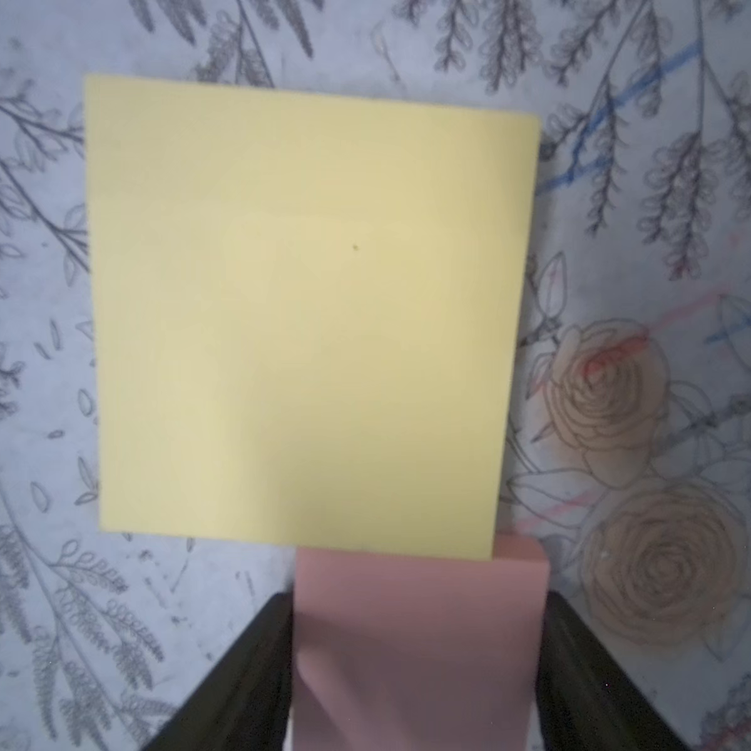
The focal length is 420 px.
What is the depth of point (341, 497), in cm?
8.2
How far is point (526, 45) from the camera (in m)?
0.08
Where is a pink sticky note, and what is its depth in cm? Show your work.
Location: (418, 634)
Opposite edges: (294, 643), (539, 643)
Size in the image = 539 - 294 = 245 px
Physical size ≈ 5.0 cm
Depth = focal length × physical size / size in the image = 420 × 5.0 / 245 = 8.6 cm
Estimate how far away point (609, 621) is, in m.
0.10
